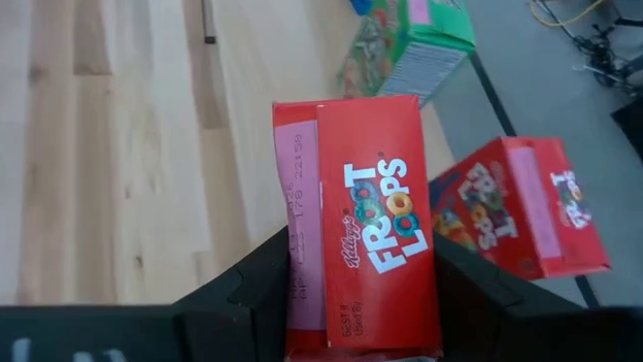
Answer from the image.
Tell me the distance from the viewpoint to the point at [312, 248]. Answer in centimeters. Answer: 8.4 centimeters
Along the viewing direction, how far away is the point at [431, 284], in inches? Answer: 3.3 inches
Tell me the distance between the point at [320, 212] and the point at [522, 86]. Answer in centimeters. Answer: 224.6 centimeters
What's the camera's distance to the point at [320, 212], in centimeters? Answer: 8.5 centimeters
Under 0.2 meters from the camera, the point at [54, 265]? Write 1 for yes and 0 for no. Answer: 0
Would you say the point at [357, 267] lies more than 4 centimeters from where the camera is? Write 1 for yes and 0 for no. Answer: 1
